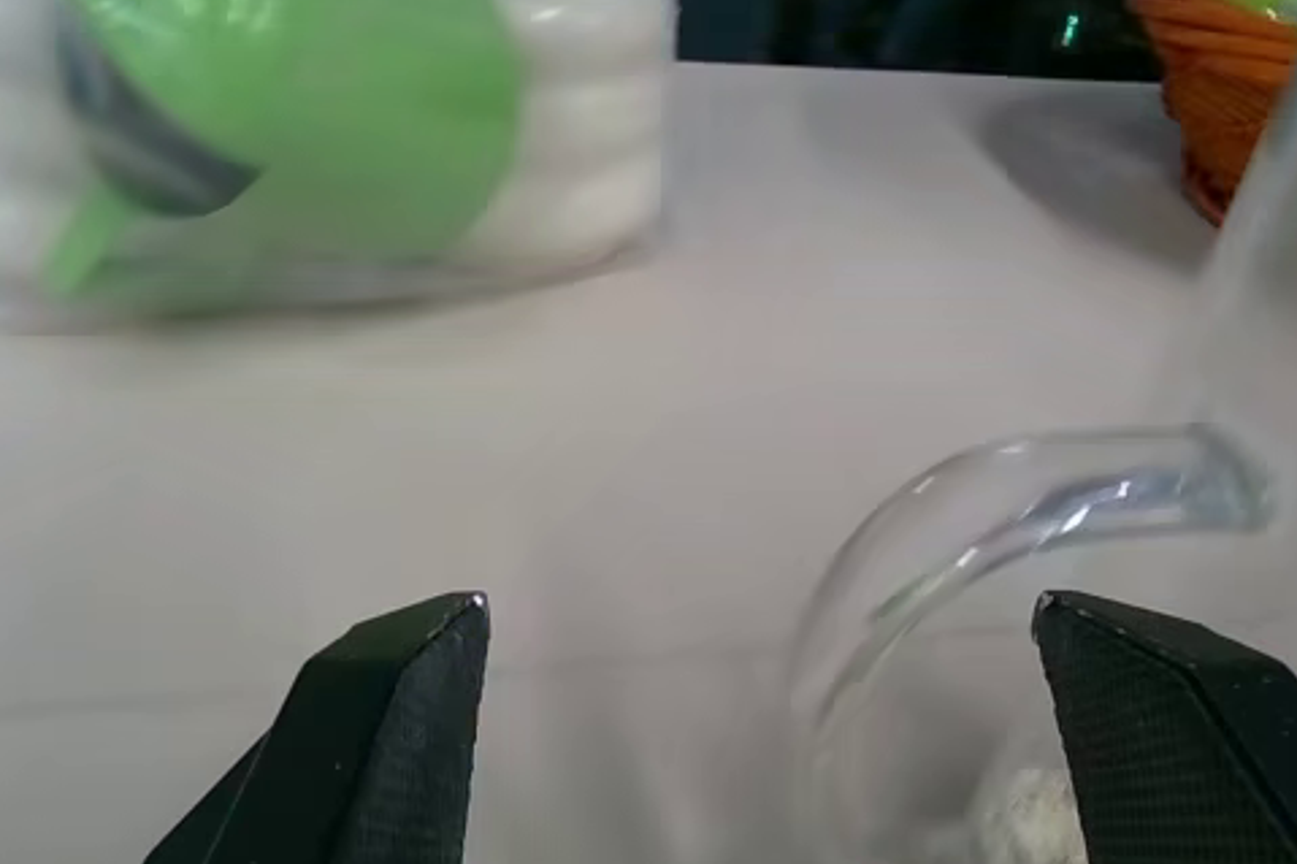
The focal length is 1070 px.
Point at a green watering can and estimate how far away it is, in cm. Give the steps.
Location: (296, 71)
Endpoints: (72, 98), (521, 80)
Apparent size = sqrt((521 - 72)^2 + (98 - 80)^2) = 449 px
Real size: about 8.7 cm
Depth = focal length * real size / apparent size = 1070 * 8.7 / 449 = 20.7 cm
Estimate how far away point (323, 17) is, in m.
0.19
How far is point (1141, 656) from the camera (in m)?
0.08
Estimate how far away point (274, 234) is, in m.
0.22
